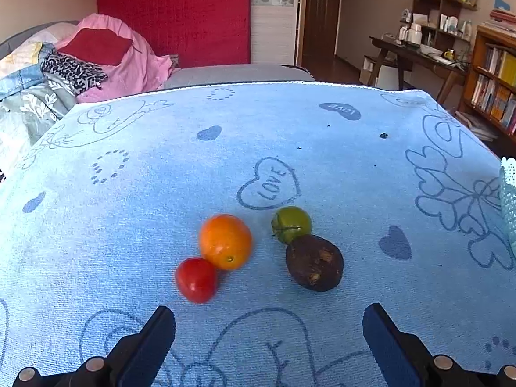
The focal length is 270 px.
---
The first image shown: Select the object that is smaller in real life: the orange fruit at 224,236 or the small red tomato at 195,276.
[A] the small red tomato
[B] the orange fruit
A

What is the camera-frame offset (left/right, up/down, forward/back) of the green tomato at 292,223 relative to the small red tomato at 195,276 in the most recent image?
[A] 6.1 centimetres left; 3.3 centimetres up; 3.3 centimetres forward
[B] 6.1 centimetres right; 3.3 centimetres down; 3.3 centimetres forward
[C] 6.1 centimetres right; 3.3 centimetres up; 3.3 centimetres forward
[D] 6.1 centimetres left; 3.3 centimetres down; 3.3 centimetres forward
C

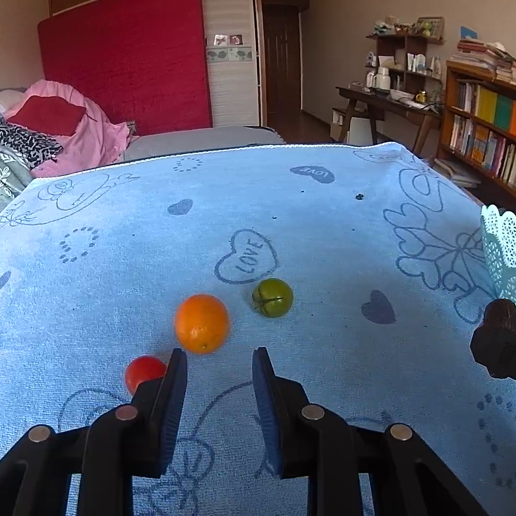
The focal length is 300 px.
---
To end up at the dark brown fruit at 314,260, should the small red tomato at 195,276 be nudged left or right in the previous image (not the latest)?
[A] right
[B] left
A

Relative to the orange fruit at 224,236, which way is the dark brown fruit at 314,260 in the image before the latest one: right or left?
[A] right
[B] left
A

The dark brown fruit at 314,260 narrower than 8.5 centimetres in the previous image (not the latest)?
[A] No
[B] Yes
B

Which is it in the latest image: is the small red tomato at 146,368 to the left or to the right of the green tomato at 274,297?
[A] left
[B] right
A

